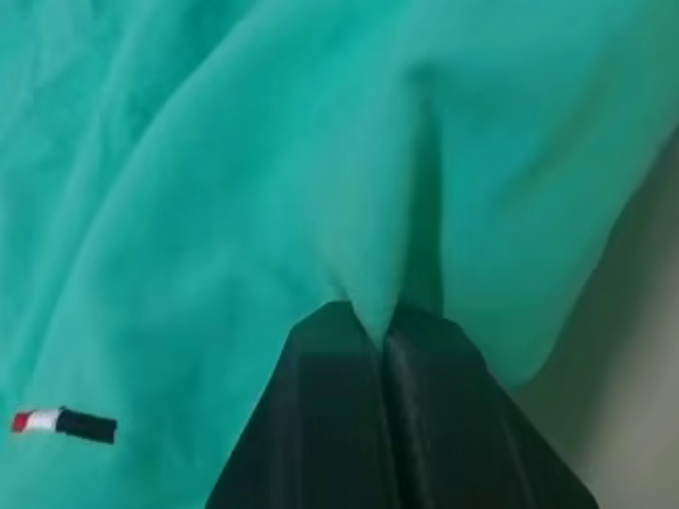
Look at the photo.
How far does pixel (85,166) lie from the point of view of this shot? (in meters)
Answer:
0.210 m
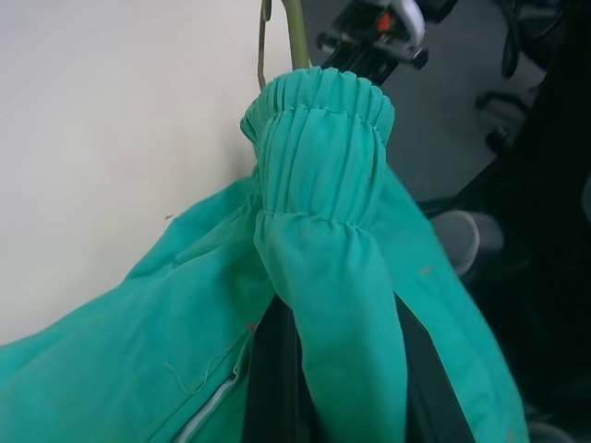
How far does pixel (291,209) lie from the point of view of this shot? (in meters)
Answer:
0.070 m
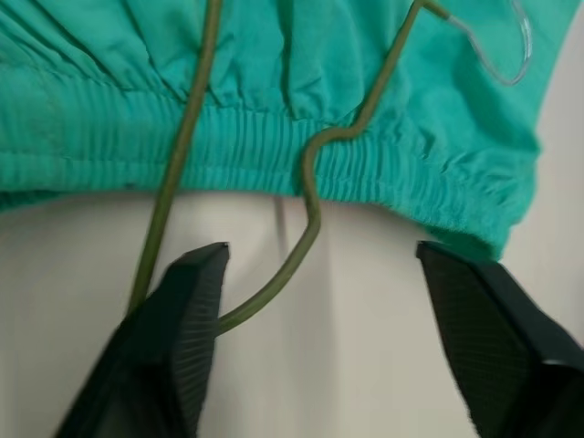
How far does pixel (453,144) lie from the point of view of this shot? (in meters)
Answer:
0.149 m
